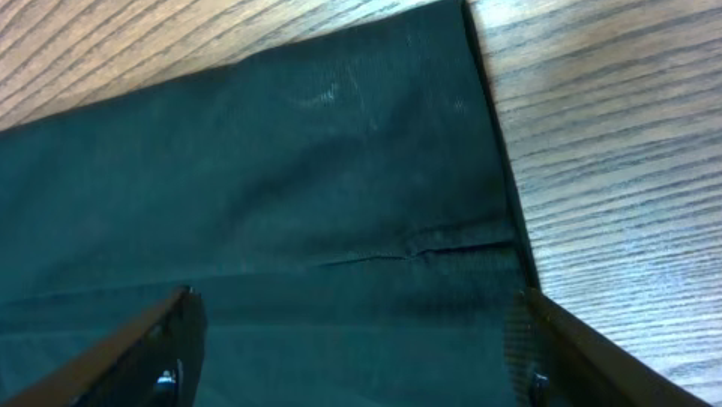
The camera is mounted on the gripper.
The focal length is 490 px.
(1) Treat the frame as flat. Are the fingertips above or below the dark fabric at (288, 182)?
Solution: Below
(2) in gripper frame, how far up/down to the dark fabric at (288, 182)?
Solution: 0.040 m down
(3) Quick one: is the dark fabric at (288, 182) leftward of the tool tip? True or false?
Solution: True
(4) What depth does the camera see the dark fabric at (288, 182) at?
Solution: 0.221 m
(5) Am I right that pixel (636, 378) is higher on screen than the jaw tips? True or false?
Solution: False
